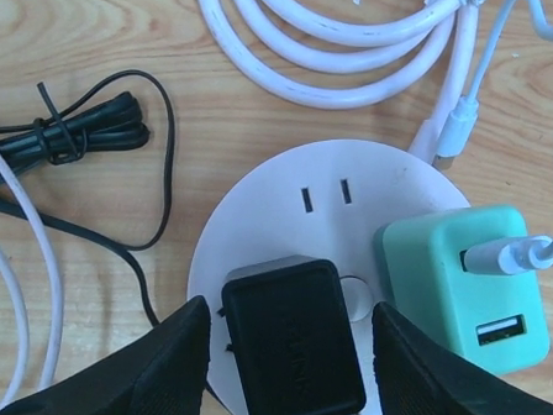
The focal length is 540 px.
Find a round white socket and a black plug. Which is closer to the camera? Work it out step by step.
Round white socket: pixel (309, 206), depth ≈ 16.7 cm
Black plug: pixel (283, 294), depth ≈ 11.5 cm
Compare the depths: 11.5 < 16.7
Closer: black plug
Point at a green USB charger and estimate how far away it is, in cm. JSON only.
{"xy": [475, 311], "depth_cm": 12.5}
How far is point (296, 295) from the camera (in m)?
0.12
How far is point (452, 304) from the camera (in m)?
0.13
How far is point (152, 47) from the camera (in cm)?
18.6
